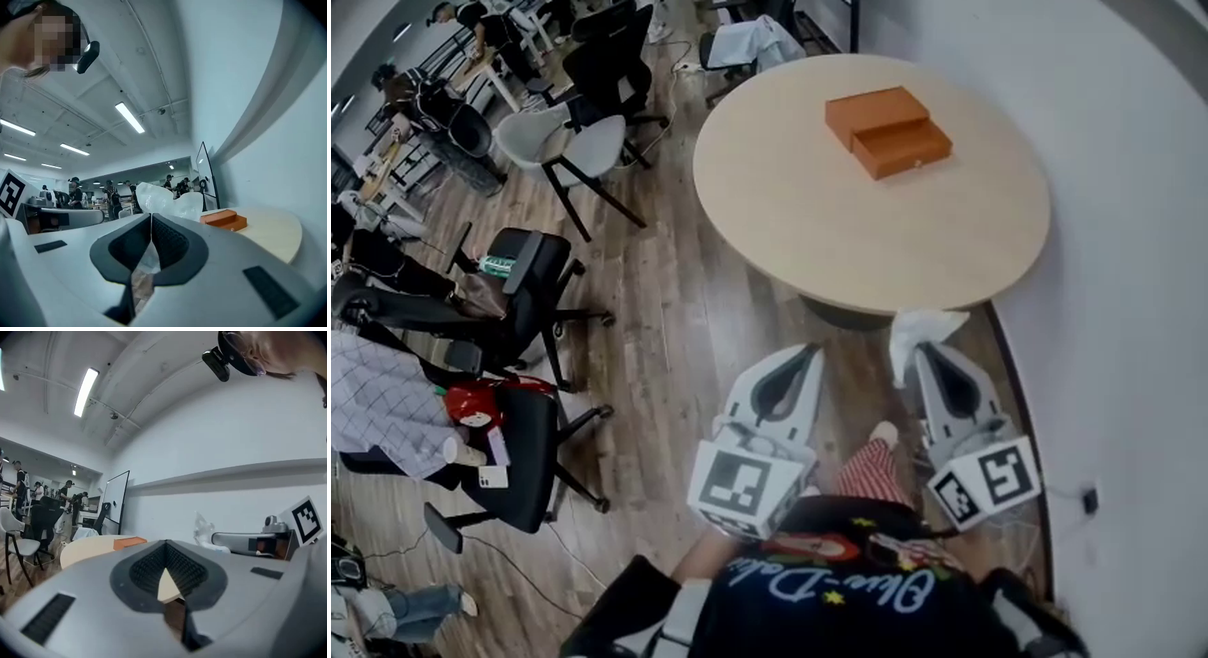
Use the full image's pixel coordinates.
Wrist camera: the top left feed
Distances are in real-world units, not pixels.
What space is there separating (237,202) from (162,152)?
2.961m

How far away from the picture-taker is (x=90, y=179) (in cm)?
438.5

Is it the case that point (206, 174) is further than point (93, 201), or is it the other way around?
point (93, 201)

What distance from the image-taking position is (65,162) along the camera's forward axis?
450.4 centimetres

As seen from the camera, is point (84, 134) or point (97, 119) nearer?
point (97, 119)

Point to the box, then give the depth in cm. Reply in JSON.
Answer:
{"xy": [224, 220], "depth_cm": 53.5}

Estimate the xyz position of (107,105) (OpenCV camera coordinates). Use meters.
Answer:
(-1.485, -1.592, 2.143)

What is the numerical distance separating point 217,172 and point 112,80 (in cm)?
298.6

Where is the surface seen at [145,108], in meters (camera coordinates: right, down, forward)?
(-0.464, -1.481, 2.345)

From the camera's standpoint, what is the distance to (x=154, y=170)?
5557 mm

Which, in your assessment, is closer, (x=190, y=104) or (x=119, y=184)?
(x=190, y=104)

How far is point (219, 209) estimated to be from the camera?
0.958m

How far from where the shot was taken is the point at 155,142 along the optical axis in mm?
3868

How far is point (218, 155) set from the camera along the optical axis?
161.8 centimetres

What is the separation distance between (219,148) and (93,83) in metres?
2.752

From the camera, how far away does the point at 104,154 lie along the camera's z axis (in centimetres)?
428.3

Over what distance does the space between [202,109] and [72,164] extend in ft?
24.275

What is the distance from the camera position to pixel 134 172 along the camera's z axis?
17.785 ft
